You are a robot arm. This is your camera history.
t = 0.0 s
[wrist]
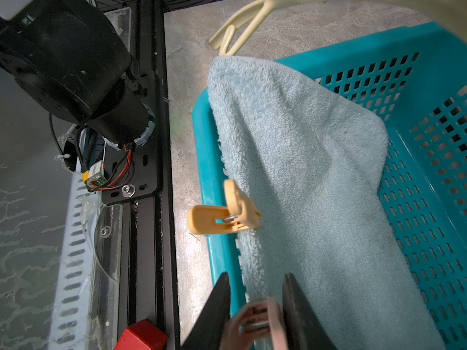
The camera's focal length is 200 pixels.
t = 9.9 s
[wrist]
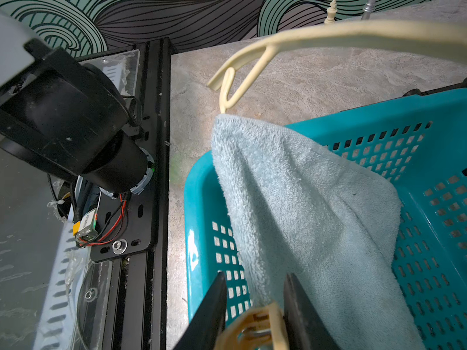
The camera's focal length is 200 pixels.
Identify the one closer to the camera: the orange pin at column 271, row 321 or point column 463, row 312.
the orange pin at column 271, row 321
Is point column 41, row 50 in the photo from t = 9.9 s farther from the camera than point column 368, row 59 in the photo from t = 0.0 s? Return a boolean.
false
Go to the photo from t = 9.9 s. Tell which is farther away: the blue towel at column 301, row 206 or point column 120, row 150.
point column 120, row 150
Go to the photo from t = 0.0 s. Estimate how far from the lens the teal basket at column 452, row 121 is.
174 millimetres
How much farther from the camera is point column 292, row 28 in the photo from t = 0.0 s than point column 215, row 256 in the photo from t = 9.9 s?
198 millimetres
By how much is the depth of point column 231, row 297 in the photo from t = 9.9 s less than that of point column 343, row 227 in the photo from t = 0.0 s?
32 millimetres
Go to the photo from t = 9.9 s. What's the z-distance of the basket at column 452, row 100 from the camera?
148 millimetres
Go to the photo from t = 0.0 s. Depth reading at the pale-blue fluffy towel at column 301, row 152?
165 millimetres
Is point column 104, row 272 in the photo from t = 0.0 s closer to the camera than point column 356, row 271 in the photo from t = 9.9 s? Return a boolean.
false
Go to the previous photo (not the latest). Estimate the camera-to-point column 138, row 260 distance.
230 millimetres
